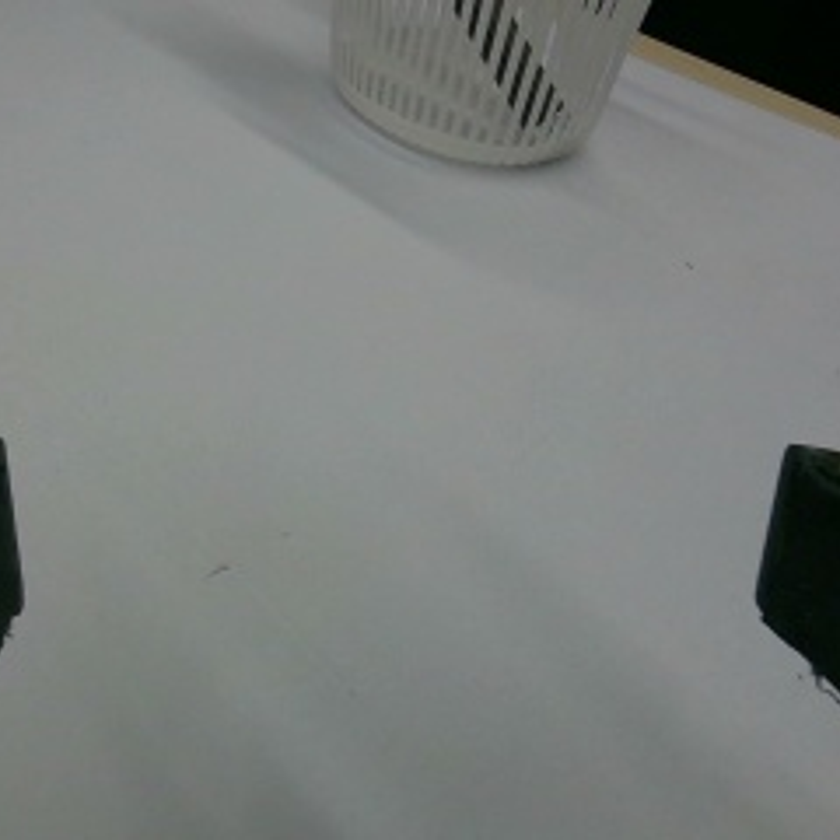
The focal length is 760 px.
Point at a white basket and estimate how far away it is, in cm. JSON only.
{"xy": [477, 78], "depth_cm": 28.7}
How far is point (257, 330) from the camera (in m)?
0.238
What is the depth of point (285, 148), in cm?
31.6
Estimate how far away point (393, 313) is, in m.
0.251
